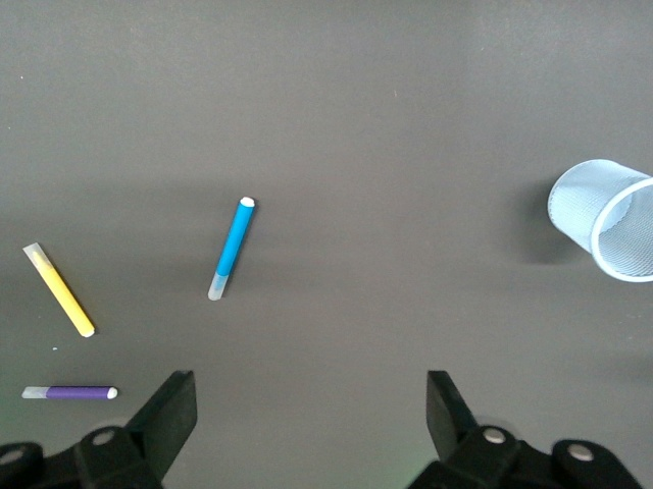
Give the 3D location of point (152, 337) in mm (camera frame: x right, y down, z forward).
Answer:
(-230, 120, 512)

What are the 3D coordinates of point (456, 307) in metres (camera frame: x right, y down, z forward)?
(0.149, 0.072, 0.461)

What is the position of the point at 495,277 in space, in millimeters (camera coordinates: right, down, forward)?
(187, 36, 443)

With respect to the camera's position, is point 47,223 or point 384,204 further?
point 47,223

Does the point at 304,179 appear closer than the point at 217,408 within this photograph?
Yes

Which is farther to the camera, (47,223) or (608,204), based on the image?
(47,223)

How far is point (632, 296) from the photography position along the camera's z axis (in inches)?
17.33

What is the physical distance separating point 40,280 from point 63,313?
0.050m

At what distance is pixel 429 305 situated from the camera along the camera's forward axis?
1.519 ft

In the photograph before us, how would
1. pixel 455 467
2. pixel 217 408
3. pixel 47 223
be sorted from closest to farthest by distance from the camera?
pixel 455 467 < pixel 47 223 < pixel 217 408

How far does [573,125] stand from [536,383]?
31.4 centimetres

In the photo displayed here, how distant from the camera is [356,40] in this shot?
36.4 centimetres

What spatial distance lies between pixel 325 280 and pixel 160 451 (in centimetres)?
34.3

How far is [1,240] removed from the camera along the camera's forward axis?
0.473 m

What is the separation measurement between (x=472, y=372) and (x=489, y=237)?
0.182 meters

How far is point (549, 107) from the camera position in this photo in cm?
37.2

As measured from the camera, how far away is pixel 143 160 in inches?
16.64

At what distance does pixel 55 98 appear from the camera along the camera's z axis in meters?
0.404

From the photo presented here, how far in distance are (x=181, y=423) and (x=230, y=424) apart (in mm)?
471

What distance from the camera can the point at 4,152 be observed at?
1.412 feet

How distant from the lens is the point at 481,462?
9.5cm

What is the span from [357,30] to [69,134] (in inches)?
12.55

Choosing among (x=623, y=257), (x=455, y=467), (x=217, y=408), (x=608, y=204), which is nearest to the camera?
(x=455, y=467)
